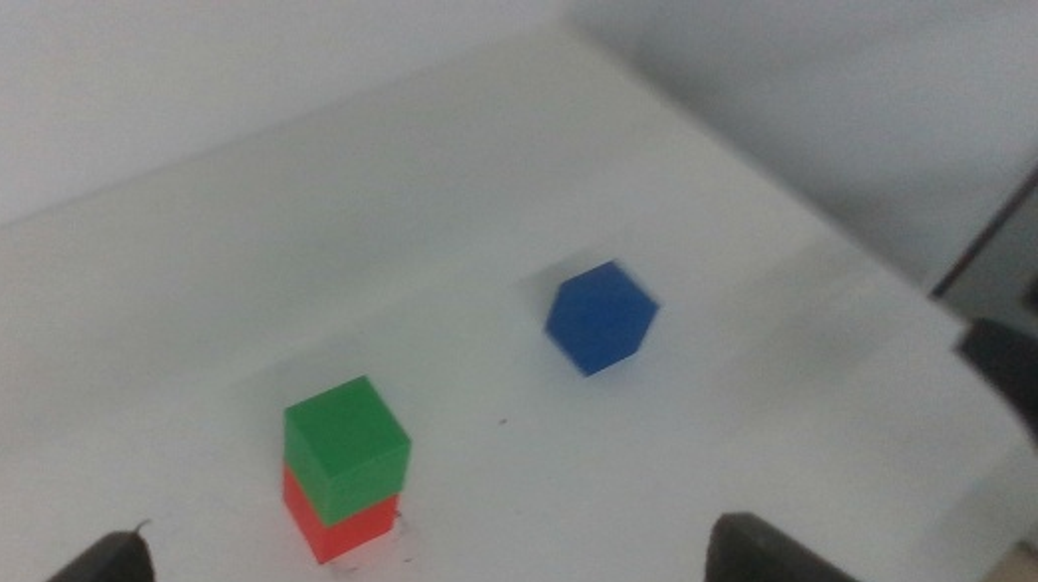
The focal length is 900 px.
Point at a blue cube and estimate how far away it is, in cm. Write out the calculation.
Position in the image: (603, 306)
Opposite edges: (563, 349), (636, 284)
Size in the image = √((636 − 563)² + (349 − 284)²) = 98 px
Actual size ≈ 6.6 cm
Distance from the camera = focal length × actual size / size in the image = 900 × 6.6 / 98 = 60.6 cm
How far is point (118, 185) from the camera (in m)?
0.710
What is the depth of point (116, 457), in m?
0.564
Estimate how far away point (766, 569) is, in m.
0.101
